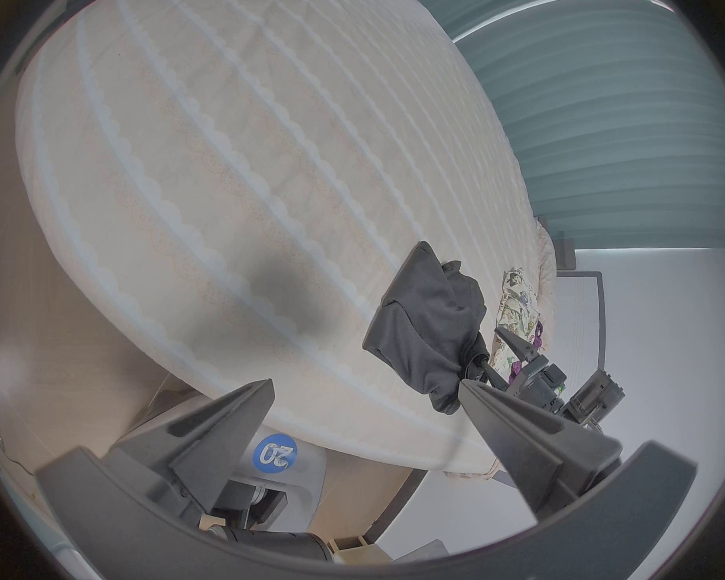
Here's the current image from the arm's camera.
- Is the spot at pixel 519,191 nearer the camera than the spot at pixel 490,312 is?
= No.
- which is nearer, the spot at pixel 435,446 or the spot at pixel 467,133
= spot at pixel 435,446
- What's the range from the camera to the spot at pixel 455,119? [inches] Just the number.
= 16.1
- What's the z-distance of the spot at pixel 264,435 from the camera? [inches] Just the number.
= 23.9
